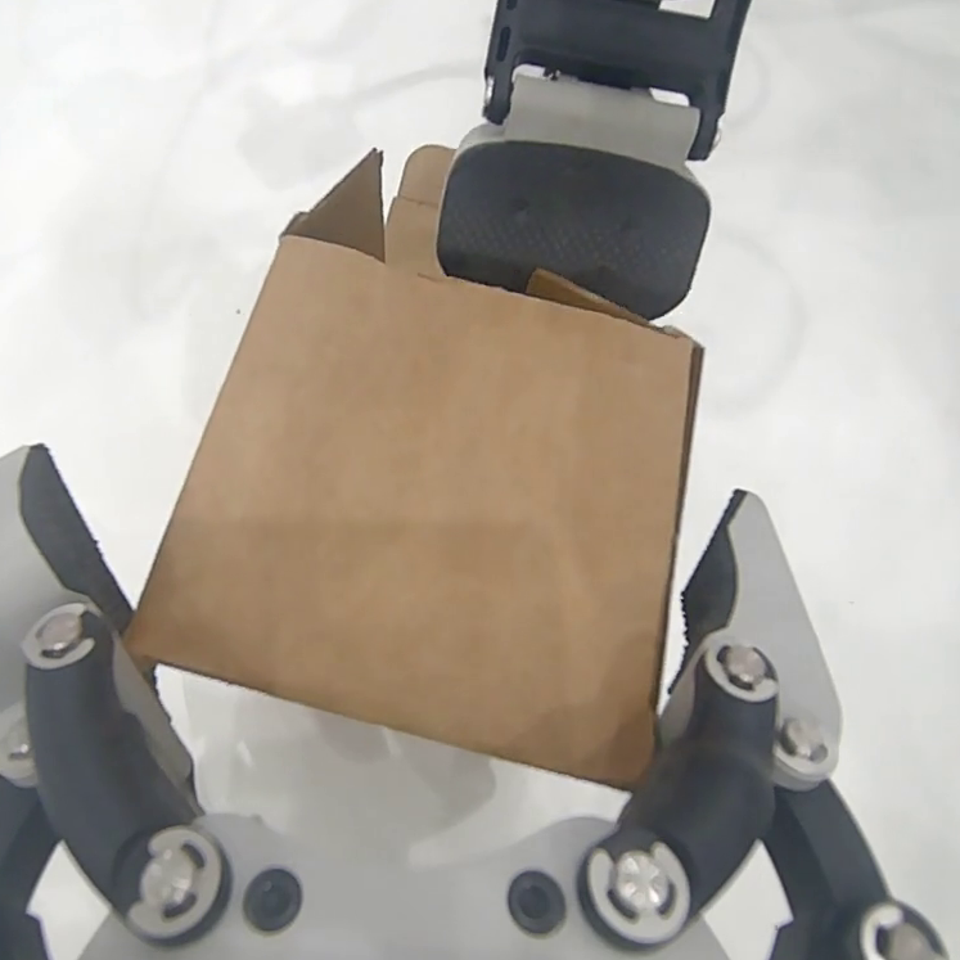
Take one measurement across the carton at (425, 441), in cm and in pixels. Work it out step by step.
True size ≈ 8.0 cm
Endpoints: (223, 386), (678, 512)
Apparent size = sqrt((678 - 223)^2 + (512 - 386)^2) = 472 px
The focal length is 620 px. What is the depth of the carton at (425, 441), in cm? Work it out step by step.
Depth = focal length * true size / apparent size = 620 * 8.0 / 472 = 10.5 cm
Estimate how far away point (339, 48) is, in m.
0.244
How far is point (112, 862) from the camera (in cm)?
6.1
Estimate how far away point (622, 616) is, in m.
0.095
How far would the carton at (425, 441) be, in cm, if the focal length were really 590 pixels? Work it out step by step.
Depth = focal length * true size / apparent size = 590 * 8.0 / 472 = 10.0 cm
